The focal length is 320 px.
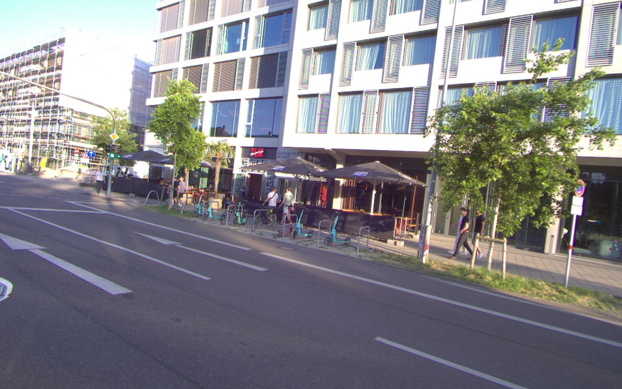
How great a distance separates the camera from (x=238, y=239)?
35.6 feet

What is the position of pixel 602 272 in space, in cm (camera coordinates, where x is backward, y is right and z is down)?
(-1169, 1062, 242)

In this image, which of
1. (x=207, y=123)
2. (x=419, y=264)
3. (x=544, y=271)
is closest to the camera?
(x=419, y=264)

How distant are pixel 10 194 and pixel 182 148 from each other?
7.91 metres

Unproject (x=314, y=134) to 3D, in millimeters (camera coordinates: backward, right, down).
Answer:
(-20074, 149, -4168)

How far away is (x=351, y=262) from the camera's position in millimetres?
9364

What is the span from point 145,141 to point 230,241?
51.8 meters

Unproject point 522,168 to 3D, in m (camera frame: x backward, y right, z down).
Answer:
(-8.29, 5.46, -0.87)

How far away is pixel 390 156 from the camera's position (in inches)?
754

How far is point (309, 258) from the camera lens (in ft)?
29.5

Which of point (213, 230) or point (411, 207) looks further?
point (411, 207)

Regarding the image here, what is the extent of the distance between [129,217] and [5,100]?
7463 centimetres

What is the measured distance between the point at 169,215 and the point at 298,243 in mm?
7355

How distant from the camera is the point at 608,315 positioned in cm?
695

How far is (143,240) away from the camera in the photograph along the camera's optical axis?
26.8ft

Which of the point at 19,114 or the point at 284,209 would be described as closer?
the point at 284,209

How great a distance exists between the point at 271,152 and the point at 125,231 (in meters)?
15.9

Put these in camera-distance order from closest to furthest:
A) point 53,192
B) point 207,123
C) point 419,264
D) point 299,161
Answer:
point 419,264, point 299,161, point 53,192, point 207,123

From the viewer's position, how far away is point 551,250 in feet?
48.6

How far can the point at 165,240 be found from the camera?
8.67m

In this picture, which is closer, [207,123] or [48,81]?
[207,123]

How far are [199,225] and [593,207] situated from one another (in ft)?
245

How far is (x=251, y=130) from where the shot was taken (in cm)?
2529
